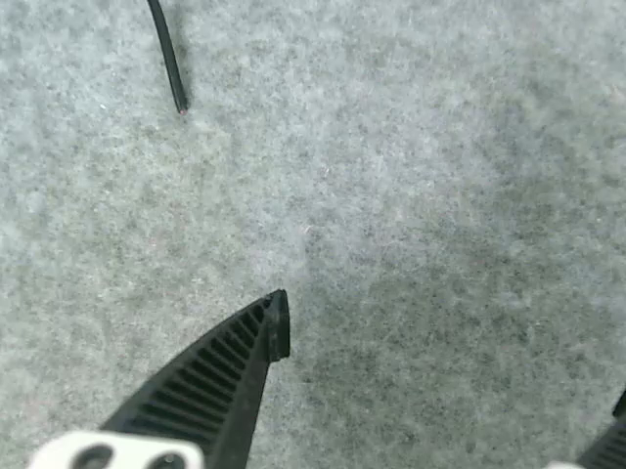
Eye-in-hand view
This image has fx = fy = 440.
From this vantage point, how far off is point (156, 409)?
=> ~77 millimetres
how far is point (509, 121) from point (570, 234) in real life
=> ~40 millimetres
Depth of point (237, 173) from the viewer?
=> ~140 millimetres
Estimate how far from the lens point (570, 234) is.
=> ~141 millimetres
What's the camera's distance to point (509, 121)?
=> ~143 millimetres
How far are point (237, 173) and point (132, 113) from each other?
=> ~44 millimetres
More than 60 millimetres between the camera and point (233, 123)? Answer yes or no.
=> Yes
